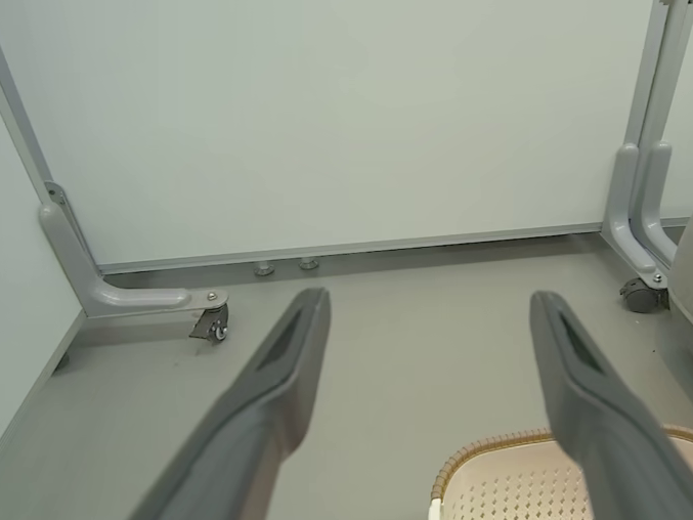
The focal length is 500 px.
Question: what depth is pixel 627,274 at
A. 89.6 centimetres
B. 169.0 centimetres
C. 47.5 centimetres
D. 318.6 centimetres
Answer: A

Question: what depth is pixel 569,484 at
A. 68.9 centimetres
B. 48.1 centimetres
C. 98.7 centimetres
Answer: B

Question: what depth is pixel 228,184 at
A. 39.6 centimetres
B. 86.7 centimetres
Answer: B

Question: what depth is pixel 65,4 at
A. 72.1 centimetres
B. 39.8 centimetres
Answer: A

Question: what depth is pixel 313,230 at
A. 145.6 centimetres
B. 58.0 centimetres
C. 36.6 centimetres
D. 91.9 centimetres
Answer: D

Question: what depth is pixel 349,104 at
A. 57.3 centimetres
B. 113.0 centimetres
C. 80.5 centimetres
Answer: C

